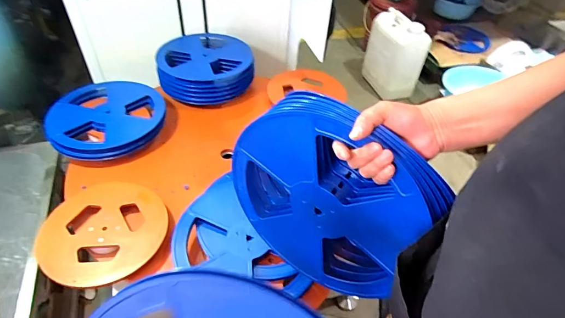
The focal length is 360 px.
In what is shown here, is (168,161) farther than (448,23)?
No

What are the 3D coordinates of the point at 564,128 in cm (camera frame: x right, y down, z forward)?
(17.5, -1.9, 22.3)

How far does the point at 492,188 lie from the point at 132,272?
705 mm

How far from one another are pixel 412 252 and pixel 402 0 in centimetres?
204.3

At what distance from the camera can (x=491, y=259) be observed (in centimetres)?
23.6

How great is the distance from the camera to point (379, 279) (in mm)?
539

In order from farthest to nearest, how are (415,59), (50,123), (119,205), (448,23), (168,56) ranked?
1. (448,23)
2. (415,59)
3. (168,56)
4. (50,123)
5. (119,205)

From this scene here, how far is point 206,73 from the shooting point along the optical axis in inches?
42.76

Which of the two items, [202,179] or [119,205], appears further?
[202,179]

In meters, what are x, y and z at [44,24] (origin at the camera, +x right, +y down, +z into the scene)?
(-1.225, -0.690, 1.834)

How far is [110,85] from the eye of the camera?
3.691 feet

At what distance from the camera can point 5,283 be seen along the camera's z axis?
2.563 ft

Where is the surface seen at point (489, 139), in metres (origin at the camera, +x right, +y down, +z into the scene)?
(0.232, -0.022, 0.403)

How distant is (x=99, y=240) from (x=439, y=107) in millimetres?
735

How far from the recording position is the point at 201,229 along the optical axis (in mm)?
803

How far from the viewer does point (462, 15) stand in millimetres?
2290

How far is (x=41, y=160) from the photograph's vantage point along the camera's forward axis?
104.2 cm

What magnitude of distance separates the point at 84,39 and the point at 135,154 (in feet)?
2.024

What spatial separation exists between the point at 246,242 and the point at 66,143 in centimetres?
56.0

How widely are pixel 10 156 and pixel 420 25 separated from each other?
1778 mm

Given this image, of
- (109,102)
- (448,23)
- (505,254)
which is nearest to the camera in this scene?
(505,254)

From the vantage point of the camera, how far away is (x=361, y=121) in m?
0.412

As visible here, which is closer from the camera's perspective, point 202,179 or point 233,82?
point 202,179
